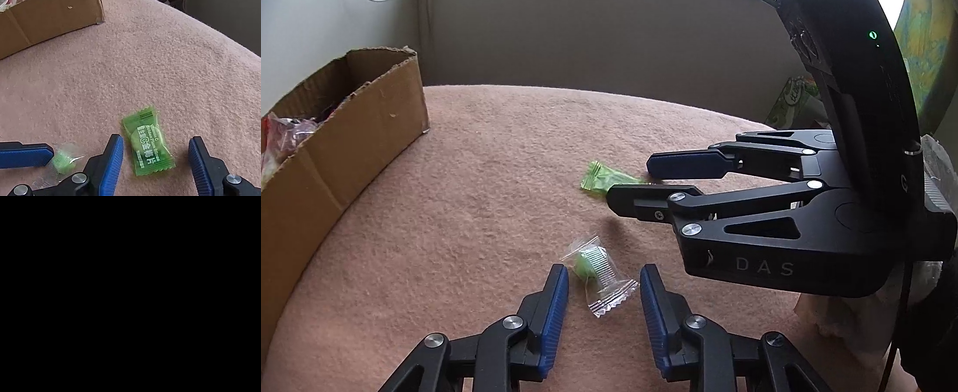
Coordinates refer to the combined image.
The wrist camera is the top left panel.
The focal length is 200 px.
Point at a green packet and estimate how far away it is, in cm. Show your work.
Position in the image: (148, 145)
Opposite edges: (131, 146), (164, 136)
Apparent span = √((164 − 131)² + (146 − 136)²) = 34 px
Actual span ≈ 2.3 cm
Depth = focal length × actual span / apparent span = 200 × 2.3 / 34 = 13.5 cm
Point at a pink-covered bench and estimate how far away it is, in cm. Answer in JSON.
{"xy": [249, 86], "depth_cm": 15.3}
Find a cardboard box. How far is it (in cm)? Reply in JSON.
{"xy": [30, 15], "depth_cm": 17.9}
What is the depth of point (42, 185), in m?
0.115
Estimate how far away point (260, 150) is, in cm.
12.0
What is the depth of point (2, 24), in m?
0.170
